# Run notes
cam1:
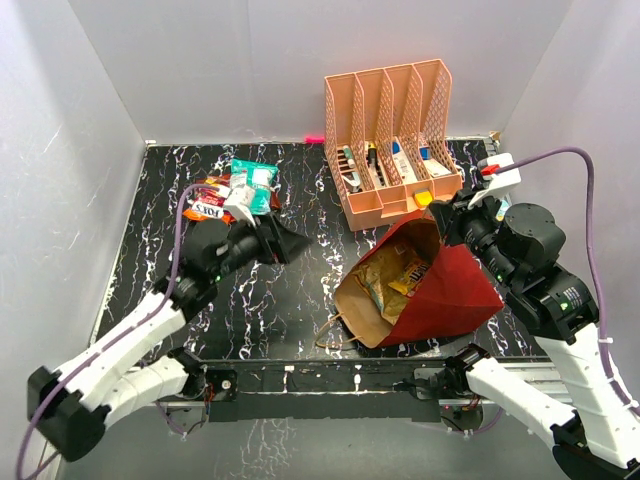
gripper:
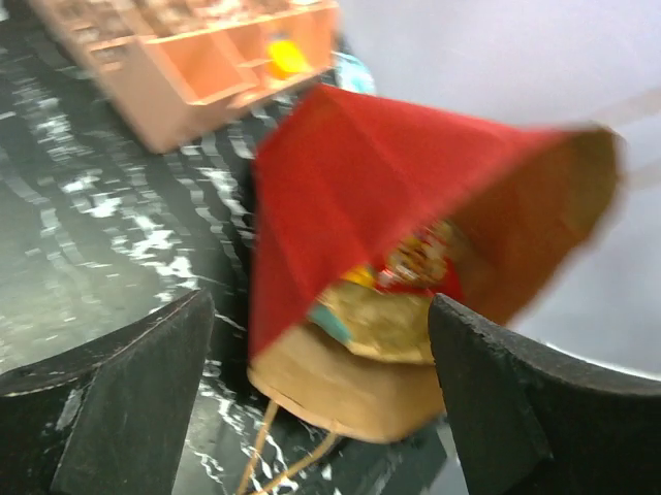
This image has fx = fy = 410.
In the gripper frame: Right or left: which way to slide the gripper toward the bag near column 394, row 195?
Right.
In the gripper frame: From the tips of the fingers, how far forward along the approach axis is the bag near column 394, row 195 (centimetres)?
14.5cm.
